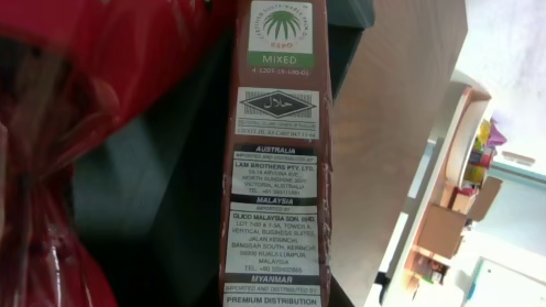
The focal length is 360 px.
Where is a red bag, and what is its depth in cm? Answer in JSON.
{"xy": [64, 33], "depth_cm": 6.0}
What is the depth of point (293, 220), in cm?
7.1
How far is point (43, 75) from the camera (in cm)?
6.1
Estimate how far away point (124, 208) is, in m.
0.183
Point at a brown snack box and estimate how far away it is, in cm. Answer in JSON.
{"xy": [274, 243], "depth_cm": 7.0}
